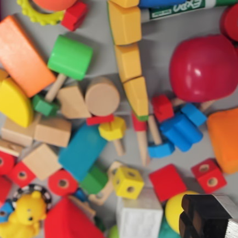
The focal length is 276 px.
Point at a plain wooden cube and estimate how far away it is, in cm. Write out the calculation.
Position in the image: (41, 160)
Edge pixels: (32, 149), (51, 174)
Size in pixels = sqrt((51 - 32)^2 + (174 - 149)^2) = 31 px
Physical size: about 4.6 cm
Depth = focal length * physical size / size in pixels = 276 * 4.6 / 31 = 41.0 cm
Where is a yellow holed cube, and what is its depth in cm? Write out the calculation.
Position in the image: (128, 182)
Edge pixels: (123, 197), (133, 168)
Size in pixels = sqrt((133 - 123)^2 + (197 - 168)^2) = 31 px
Physical size: about 4.6 cm
Depth = focal length * physical size / size in pixels = 276 * 4.6 / 31 = 41.0 cm
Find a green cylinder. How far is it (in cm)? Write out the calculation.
Position in the image: (70, 57)
Edge pixels: (52, 50), (88, 65)
Size in pixels = sqrt((88 - 52)^2 + (65 - 50)^2) = 39 px
Physical size: about 4.5 cm
Depth = focal length * physical size / size in pixels = 276 * 4.5 / 39 = 31.8 cm
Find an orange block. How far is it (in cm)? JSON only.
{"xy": [232, 138], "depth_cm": 36.9}
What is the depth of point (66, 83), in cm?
37.1
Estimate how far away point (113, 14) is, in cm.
31.8
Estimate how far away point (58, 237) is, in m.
0.39
